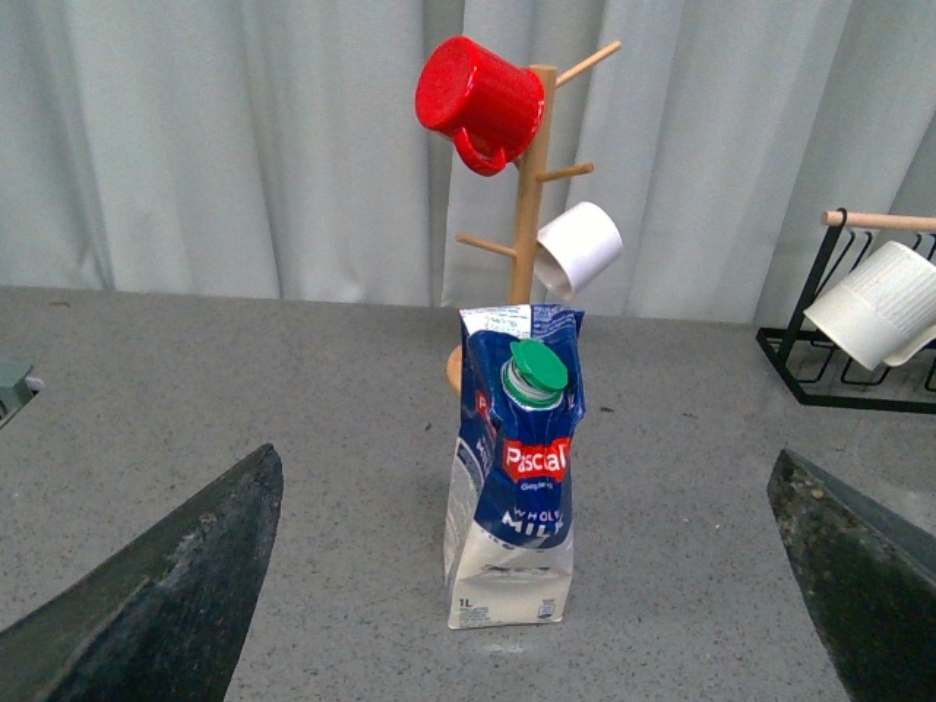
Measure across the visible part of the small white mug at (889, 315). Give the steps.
Actual size ≈ 9.6 cm
Edges: (854, 271), (917, 350)
Size in pixels = √((917 − 854)² + (350 − 271)²) = 101 px
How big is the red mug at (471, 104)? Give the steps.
Actual size ≈ 9.3 cm
Edges: (420, 77), (533, 136)
Size in pixels = √((533 − 420)² + (136 − 77)²) = 127 px
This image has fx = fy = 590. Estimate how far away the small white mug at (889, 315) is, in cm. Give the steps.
Depth = focal length × actual size / size in pixels = 590 × 9.6 / 101 = 56.1 cm
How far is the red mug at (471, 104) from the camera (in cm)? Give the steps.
Depth = focal length × actual size / size in pixels = 590 × 9.3 / 127 = 43.2 cm
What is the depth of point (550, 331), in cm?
29.7
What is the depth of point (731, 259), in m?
0.680
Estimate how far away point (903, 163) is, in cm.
60.7
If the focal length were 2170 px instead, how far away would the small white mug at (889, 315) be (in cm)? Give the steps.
Depth = focal length × actual size / size in pixels = 2170 × 9.6 / 101 = 206.3 cm
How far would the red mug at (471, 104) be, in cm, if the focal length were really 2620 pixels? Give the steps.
Depth = focal length × actual size / size in pixels = 2620 × 9.3 / 127 = 191.9 cm
